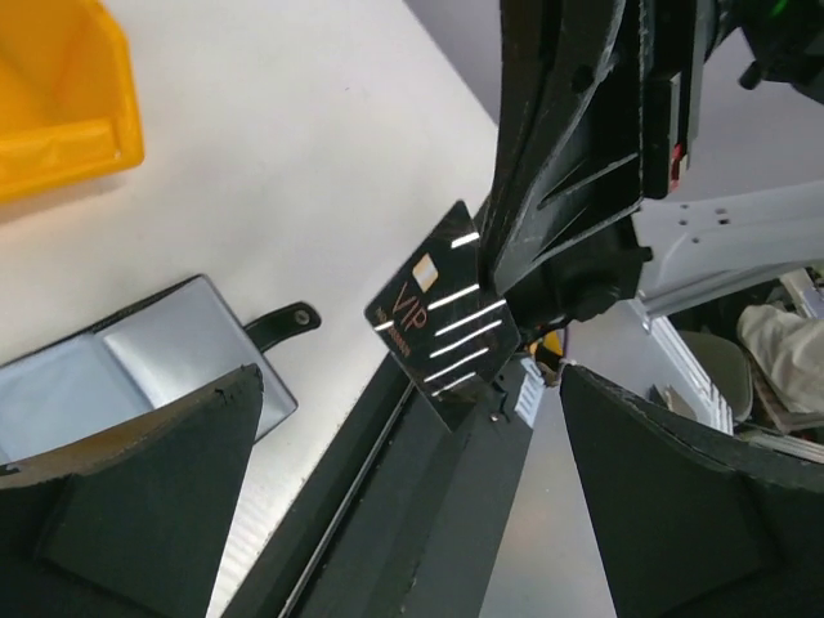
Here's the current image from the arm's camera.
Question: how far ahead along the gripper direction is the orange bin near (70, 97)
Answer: Approximately 18.2 cm

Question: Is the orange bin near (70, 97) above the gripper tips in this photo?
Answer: Yes

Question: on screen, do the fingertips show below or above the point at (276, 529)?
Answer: Above

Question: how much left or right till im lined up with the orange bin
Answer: 18.6 cm left

